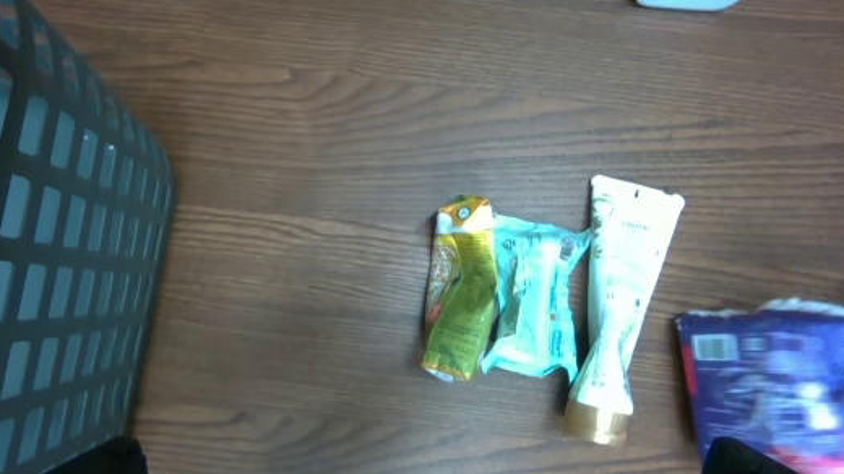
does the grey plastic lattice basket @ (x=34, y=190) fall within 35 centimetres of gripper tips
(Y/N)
Y.

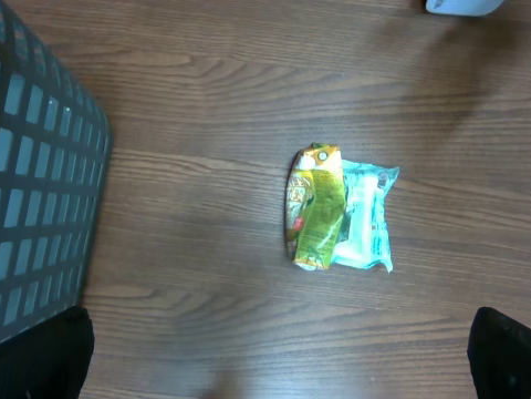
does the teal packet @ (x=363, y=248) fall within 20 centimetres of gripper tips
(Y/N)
N.

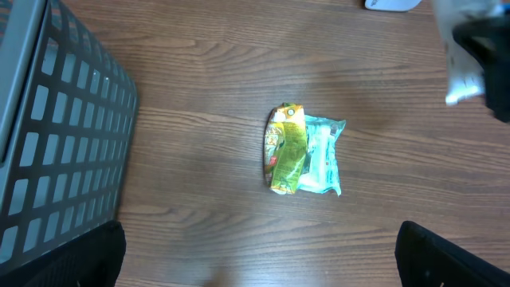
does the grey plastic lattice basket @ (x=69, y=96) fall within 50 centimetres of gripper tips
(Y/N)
Y.

